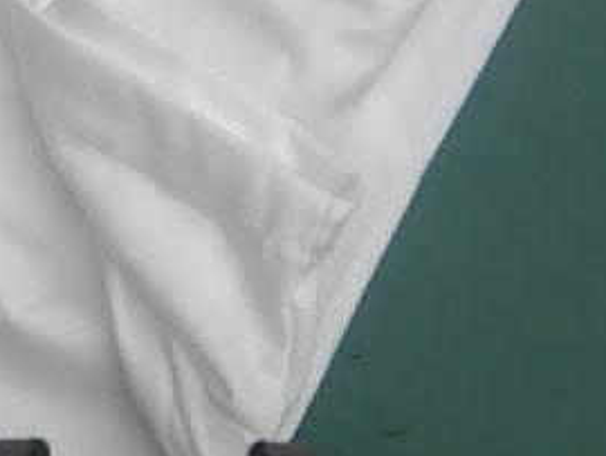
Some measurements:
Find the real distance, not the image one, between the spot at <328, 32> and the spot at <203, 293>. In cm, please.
Approximately 8.8 centimetres
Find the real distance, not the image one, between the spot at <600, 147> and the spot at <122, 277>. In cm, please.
Approximately 14.5 centimetres
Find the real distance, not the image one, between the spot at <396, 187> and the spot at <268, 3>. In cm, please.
Approximately 6.4 centimetres
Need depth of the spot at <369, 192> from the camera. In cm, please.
Approximately 31.9 centimetres
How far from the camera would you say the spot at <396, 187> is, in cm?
Approximately 32.2 centimetres
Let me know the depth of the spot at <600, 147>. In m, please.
Approximately 0.336 metres
